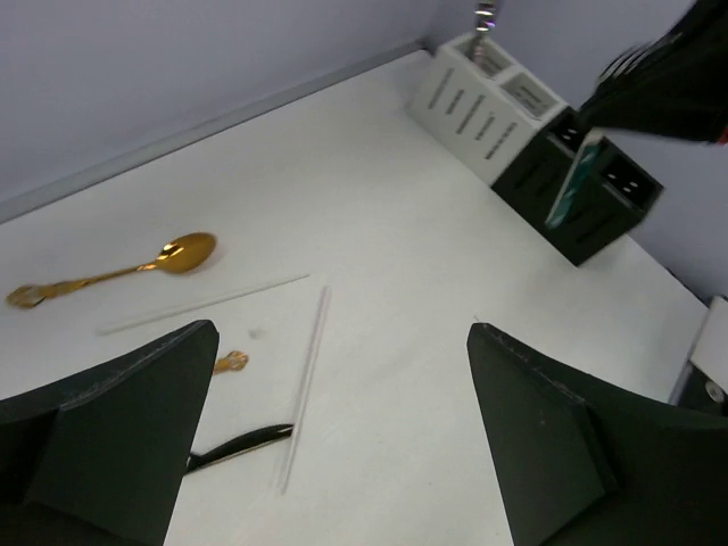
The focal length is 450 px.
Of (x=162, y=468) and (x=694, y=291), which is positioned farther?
(x=694, y=291)

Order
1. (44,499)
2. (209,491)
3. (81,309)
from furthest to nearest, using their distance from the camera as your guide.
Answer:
1. (81,309)
2. (209,491)
3. (44,499)

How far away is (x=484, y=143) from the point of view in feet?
2.246

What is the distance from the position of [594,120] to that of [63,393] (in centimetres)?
33.0

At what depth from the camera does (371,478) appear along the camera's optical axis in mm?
456

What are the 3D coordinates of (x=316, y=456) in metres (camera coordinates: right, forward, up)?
(-0.043, 0.450, -0.179)

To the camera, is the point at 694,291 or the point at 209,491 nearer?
the point at 209,491

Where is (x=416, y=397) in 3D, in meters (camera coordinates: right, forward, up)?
(0.066, 0.514, -0.136)

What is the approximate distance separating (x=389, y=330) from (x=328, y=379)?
0.101 metres

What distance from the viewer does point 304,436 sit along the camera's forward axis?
0.456 metres

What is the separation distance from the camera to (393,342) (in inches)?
21.17

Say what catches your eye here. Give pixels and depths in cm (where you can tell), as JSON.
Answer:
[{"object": "black container", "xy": [597, 199], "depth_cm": 61.4}, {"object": "gold spoon", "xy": [189, 253], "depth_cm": 48.7}, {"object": "silver utensil", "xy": [485, 17]}, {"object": "white container", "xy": [479, 102], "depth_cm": 65.0}]

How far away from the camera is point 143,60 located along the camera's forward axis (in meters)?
0.480

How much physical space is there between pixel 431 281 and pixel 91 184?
1.438ft

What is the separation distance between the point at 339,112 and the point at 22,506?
2.295ft

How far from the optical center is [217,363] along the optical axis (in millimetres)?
460

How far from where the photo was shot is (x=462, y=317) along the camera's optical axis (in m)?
0.587

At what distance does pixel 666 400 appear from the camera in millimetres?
627
